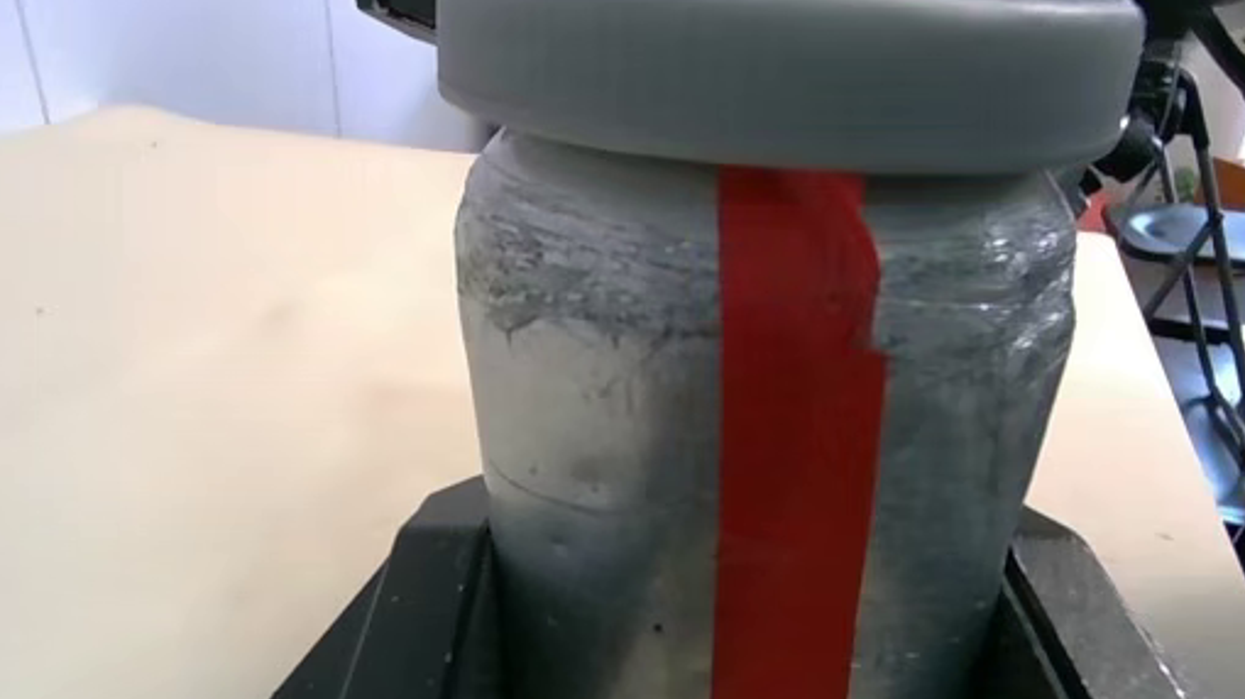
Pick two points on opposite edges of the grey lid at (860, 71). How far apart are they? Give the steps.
Physical size ~ 4.5 cm
Endpoints: (438, 46), (1129, 87)
Size in the image = sqrt((1129 - 438)**2 + (87 - 46)**2) = 692 px
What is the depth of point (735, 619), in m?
0.065
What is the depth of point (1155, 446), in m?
0.379
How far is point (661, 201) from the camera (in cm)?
6.0
